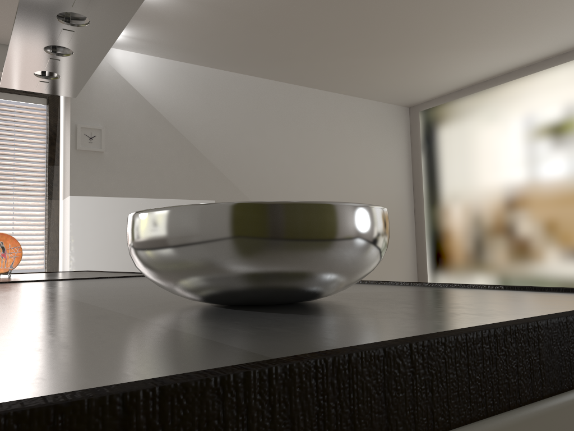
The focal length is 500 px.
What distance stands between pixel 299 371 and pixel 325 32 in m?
3.56

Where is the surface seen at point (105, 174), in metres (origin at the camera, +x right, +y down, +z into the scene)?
(-1.30, -0.30, 3.57)

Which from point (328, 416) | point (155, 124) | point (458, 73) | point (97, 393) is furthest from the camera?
point (458, 73)

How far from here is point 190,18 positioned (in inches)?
128

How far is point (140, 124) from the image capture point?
12.3 ft

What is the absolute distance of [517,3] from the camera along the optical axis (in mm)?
3185

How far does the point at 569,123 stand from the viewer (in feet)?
13.0

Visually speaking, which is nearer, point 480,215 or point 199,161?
point 199,161

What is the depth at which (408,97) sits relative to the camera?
5.05m

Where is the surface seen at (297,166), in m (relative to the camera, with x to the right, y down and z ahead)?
(0.10, -0.45, 4.51)

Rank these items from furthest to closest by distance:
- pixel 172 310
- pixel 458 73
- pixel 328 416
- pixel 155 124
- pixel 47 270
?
pixel 458 73
pixel 155 124
pixel 47 270
pixel 172 310
pixel 328 416

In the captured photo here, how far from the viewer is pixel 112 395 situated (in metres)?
0.19

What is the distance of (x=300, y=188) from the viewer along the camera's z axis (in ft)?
14.8

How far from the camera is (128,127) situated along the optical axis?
145 inches

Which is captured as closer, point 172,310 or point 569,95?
point 172,310

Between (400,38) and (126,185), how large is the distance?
7.48 feet

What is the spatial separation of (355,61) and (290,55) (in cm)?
55

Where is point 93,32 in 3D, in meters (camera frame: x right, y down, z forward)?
(-0.68, -0.64, 1.75)

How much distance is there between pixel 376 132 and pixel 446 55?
123 centimetres

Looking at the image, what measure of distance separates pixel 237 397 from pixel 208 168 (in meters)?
3.88

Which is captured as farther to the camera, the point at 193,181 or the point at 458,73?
the point at 458,73

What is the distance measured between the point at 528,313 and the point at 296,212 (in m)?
0.22

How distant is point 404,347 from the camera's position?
0.89 ft
